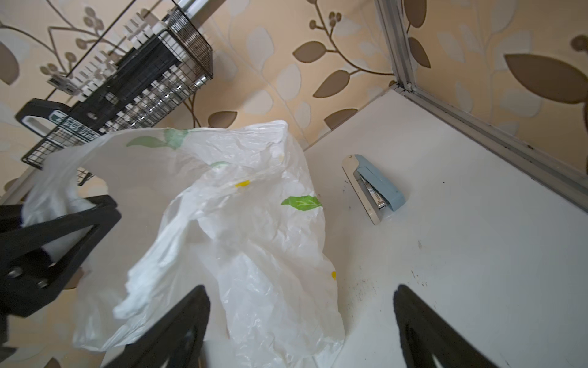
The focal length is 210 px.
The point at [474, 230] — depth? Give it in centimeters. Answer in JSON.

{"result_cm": 28.8}

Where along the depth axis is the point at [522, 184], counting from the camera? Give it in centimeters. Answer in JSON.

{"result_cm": 28.5}

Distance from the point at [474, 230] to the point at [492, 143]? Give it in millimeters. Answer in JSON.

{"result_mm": 174}

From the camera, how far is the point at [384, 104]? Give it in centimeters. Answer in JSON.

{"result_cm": 54.9}

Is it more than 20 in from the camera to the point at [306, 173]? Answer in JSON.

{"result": false}

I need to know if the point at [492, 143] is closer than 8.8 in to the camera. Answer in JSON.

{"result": false}

